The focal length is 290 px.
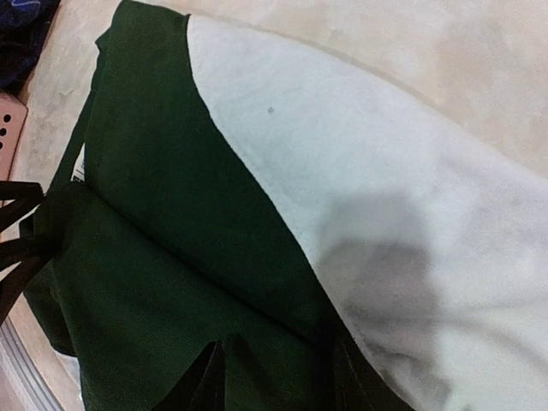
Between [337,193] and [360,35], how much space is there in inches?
2.95

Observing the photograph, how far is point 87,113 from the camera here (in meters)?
0.169

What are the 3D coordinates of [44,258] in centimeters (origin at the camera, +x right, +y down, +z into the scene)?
(-13.5, 3.2, 13.2)

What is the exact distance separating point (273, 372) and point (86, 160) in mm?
160

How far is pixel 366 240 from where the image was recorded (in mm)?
92

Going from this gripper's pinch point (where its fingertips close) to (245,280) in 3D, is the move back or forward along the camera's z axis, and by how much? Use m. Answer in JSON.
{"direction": "forward", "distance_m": 0.019}

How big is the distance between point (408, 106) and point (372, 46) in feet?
0.148

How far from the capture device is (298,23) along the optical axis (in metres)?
0.121

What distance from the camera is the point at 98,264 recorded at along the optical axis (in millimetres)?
131

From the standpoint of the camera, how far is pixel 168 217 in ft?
0.418

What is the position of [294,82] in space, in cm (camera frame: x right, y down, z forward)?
(0.7, -4.3, 9.7)

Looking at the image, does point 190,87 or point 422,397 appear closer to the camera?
point 422,397

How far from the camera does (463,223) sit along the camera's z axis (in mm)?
74

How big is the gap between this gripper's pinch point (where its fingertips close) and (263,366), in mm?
13

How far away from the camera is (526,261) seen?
0.209 feet

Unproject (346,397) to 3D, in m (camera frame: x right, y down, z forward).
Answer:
(0.022, 0.059, 0.073)

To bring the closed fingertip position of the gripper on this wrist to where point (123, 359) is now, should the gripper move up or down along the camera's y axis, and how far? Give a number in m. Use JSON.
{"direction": "down", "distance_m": 0.024}

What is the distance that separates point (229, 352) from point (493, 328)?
97 millimetres

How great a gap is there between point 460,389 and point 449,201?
70mm

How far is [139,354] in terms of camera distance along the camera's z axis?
115 millimetres

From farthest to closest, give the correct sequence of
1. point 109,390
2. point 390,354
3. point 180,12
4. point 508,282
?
point 180,12 → point 109,390 → point 390,354 → point 508,282

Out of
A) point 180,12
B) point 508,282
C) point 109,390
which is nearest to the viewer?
point 508,282

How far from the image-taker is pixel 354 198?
9.1 cm

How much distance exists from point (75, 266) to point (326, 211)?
13.8 cm

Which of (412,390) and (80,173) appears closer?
(412,390)

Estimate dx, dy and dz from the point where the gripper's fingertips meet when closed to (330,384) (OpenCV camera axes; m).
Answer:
(0.020, 0.016, 0.003)
